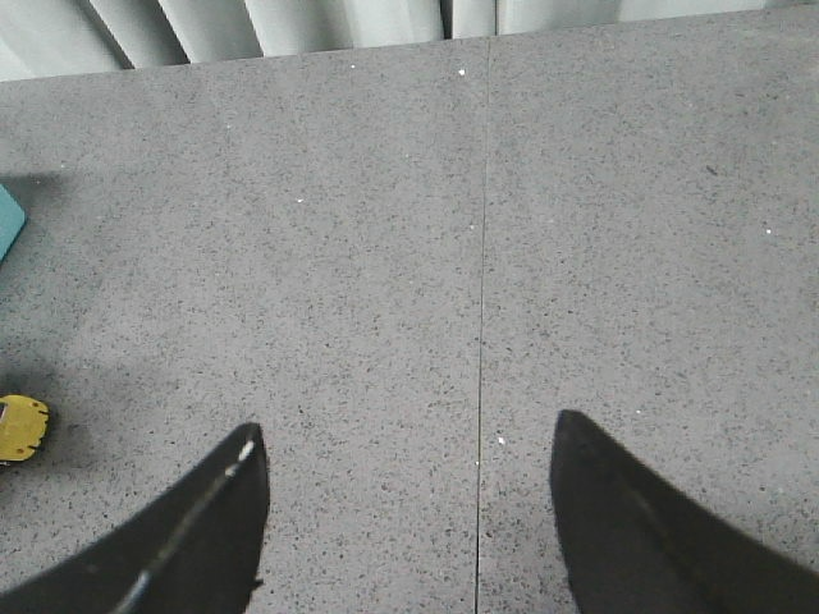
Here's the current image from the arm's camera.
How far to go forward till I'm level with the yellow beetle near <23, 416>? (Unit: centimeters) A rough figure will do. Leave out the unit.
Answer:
27
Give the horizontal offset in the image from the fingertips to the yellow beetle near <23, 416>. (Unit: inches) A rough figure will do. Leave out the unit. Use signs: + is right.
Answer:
-10
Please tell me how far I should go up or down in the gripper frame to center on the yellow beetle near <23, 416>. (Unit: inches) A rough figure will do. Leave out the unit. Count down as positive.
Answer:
6
